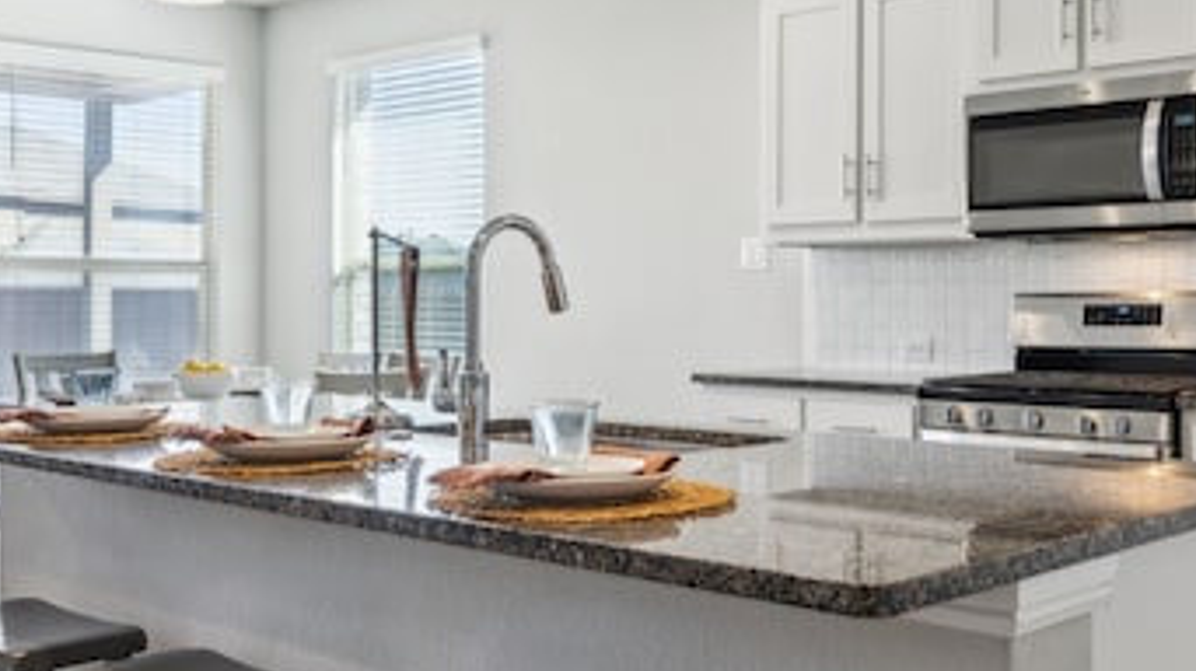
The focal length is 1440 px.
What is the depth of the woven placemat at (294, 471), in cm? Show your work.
Endpoints: (155, 462), (402, 462)
Actual span ≈ 36.6 cm
Apparent span = 402 − 155 = 247 px
Distance = focal length × actual span ÷ apparent span = 1440 × 36.6 ÷ 247 = 213.4 cm
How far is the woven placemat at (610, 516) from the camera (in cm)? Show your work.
Endpoints: (445, 512), (735, 492)
Actual span ≈ 33.6 cm
Apparent span = √((735 − 445)² + (512 − 492)²) = 291 px
Distance = focal length × actual span ÷ apparent span = 1440 × 33.6 ÷ 291 = 166.3 cm
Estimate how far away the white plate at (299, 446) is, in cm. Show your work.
Endpoints: (209, 449), (371, 440)
Actual span ≈ 23.8 cm
Apparent span = √((371 − 209)² + (449 − 440)²) = 162 px
Distance = focal length × actual span ÷ apparent span = 1440 × 23.8 ÷ 162 = 211.6 cm
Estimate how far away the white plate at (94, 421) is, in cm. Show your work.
Endpoints: (23, 419), (165, 416)
Actual span ≈ 25.6 cm
Apparent span = √((165 − 23)² + (419 − 416)²) = 142 px
Distance = focal length × actual span ÷ apparent span = 1440 × 25.6 ÷ 142 = 259.6 cm
